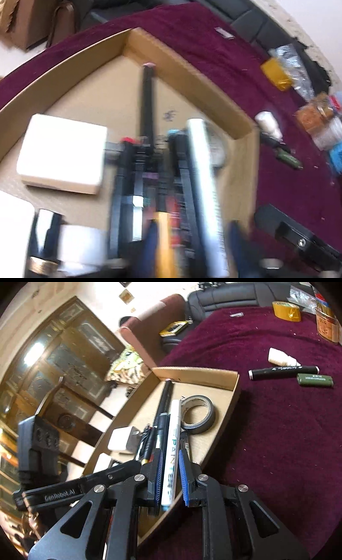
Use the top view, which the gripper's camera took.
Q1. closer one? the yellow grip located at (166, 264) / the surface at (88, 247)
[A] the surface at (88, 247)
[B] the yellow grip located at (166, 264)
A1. A

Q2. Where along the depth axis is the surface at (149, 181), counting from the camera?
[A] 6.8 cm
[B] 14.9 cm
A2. B

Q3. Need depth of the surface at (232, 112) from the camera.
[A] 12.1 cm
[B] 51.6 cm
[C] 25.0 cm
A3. C

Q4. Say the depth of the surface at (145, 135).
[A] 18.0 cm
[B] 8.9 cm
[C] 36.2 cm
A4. A

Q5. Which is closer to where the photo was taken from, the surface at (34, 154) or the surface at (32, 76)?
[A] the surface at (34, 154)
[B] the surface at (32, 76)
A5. A

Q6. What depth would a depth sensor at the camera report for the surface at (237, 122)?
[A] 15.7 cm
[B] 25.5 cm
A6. B

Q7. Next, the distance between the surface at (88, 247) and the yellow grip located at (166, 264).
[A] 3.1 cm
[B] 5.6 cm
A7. B

